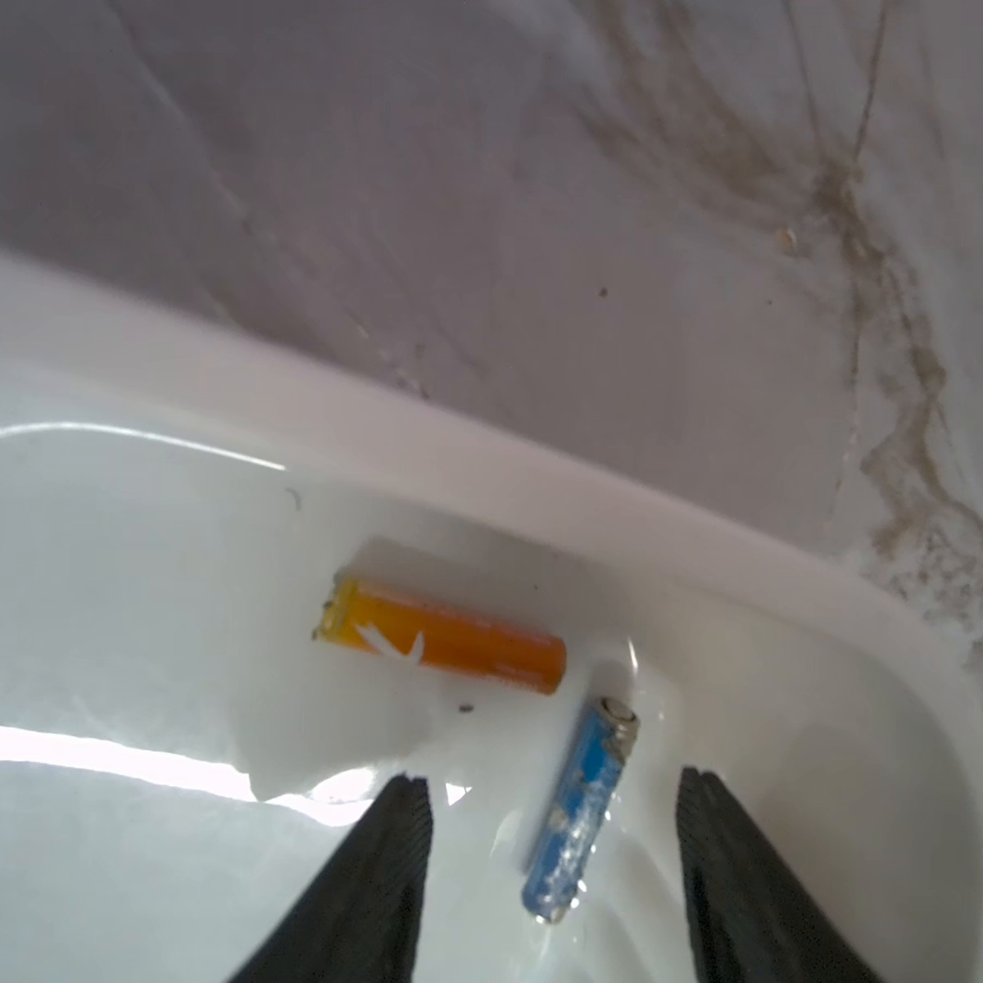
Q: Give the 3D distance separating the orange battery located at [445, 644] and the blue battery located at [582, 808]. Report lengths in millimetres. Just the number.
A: 46
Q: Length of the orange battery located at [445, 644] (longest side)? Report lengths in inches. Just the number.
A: 1.8
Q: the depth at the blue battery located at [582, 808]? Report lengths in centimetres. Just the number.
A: 11.4
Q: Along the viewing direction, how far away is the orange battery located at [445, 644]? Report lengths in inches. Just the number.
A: 3.9
